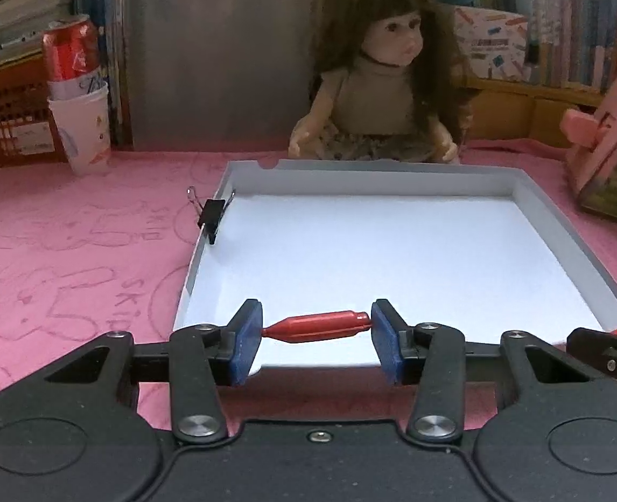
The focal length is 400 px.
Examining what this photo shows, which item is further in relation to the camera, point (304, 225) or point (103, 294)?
point (304, 225)

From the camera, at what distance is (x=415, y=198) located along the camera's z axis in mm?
387

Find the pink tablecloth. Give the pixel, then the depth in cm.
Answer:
(24, 272), 28.4 cm

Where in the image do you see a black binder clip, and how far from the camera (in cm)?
[211,218], 29.5 cm

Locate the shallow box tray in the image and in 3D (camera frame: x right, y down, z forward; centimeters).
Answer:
(569,239), at (22.8, -0.5, 29.9)

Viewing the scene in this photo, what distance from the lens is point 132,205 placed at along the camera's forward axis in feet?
1.223

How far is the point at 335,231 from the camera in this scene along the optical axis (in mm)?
343

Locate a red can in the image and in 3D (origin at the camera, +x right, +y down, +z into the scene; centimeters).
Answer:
(70, 52), at (-25.5, -20.2, 33.2)

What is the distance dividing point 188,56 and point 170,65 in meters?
0.026

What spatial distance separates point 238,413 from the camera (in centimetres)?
20.7

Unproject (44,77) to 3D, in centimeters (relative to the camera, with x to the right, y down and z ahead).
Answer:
(-33.4, -20.6, 38.9)

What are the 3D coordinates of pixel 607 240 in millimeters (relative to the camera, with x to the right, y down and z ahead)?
(314, -3, 338)

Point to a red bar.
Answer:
[317,326]

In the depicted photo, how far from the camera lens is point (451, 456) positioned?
0.055 metres

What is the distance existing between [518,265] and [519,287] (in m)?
0.030

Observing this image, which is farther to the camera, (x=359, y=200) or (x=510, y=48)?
(x=510, y=48)

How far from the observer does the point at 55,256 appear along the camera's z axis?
0.303 metres

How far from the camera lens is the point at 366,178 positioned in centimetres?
38.3

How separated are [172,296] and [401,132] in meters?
0.296

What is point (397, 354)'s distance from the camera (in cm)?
10.4

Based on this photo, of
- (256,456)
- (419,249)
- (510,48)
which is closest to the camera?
(256,456)

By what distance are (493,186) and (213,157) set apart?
0.317m
